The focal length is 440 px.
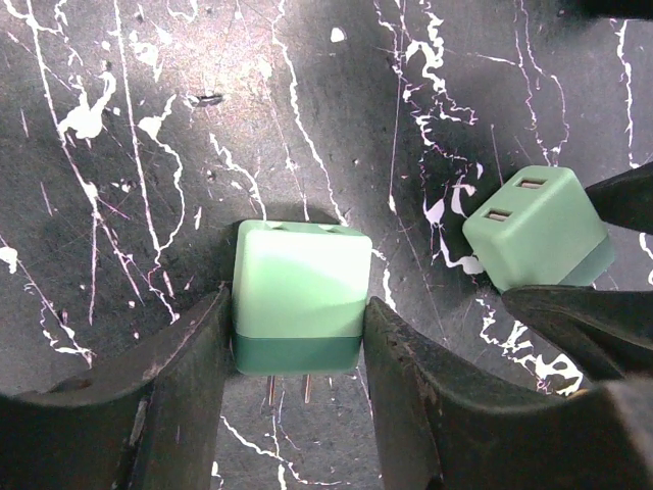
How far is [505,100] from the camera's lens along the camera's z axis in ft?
0.568

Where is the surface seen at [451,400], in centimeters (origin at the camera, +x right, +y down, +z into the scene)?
(1.7, 2.2, 6.2)

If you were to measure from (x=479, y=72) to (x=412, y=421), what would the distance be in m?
0.134

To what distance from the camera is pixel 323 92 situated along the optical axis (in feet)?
0.483

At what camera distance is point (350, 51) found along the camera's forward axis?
5.80 inches

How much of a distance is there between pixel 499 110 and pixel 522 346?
0.352 ft

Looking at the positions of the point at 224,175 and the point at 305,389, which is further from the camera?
the point at 305,389

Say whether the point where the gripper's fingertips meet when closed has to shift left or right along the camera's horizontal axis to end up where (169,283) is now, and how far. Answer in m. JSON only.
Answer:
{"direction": "left", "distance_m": 0.041}

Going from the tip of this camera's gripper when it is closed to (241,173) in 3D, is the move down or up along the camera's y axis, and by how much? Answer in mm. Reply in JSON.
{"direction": "up", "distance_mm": 43}

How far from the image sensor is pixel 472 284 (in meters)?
0.189

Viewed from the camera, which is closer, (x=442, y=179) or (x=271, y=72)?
(x=271, y=72)

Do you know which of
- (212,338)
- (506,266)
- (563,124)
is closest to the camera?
(212,338)

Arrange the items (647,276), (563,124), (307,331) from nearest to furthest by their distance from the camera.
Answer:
(307,331) < (563,124) < (647,276)

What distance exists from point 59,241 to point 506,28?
171mm

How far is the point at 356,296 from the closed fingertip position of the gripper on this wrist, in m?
0.022

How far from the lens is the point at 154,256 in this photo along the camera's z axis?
14.0cm

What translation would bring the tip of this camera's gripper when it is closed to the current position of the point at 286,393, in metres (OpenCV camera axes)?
(-0.005, 0.038, 0.020)

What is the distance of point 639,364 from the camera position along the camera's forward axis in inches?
5.23

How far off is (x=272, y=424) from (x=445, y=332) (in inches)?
3.18

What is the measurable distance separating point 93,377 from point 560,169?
163 mm

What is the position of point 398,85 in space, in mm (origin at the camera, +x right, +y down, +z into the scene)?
(25, -56, 156)

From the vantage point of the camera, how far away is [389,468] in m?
0.105

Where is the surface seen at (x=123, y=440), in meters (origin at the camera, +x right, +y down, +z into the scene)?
(-0.028, 0.027, 0.058)

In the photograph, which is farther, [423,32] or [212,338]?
[423,32]

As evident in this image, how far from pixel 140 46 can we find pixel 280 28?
0.043 meters

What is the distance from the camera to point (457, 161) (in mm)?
172

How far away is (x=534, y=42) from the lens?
172 mm
